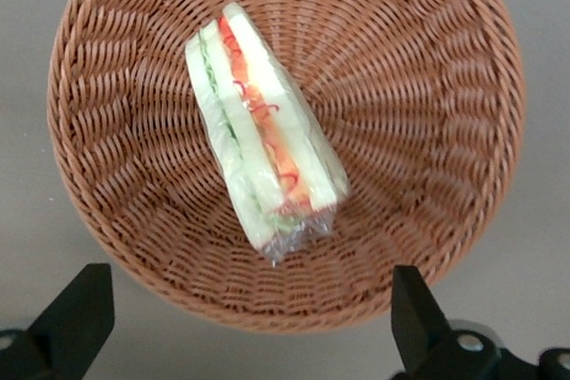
### Could you tell me how far to the left or right the woven basket at x=437, y=41 is from the fingers?
Right by 11.1 centimeters

### What forward distance along the gripper's pointing direction separates the fingertips from the woven basket at x=437, y=41?
Roughly 17.0 centimeters

### How far above or below the gripper's pointing line is the woven basket at x=437, y=41 in the wrist camera image?
Up by 7.9 centimeters

### in my own camera frame should I move up or down so I'm pointing straight at the wedge-shaped sandwich at x=262, y=134
Up

### What's the forward offset of the wedge-shaped sandwich at x=262, y=134 from the fingertips along the tool axis?
Roughly 9.0 centimeters

